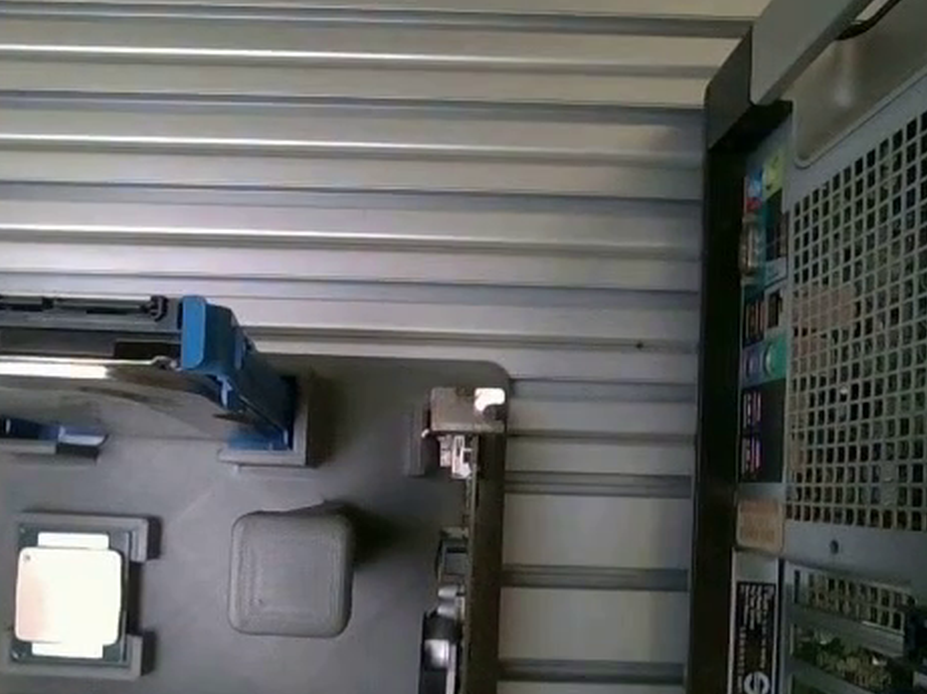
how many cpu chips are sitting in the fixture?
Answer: One
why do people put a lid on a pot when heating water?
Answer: The lid keeps heat and steam in, so the water boils faster.
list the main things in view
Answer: CPU, drive in a blue caddy, upright card, grey fixture, computer case, ribbed metal surface
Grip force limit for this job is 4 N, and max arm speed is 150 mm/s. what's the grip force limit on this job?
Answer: The grip force limit is 4 N.
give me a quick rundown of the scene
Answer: A dark grey fixture holding computer parts sits on a ribbed metal surface. Part of a computer case with rear ports and a mesh panel is along the right side.
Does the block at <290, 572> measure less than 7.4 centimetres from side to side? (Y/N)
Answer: Y.
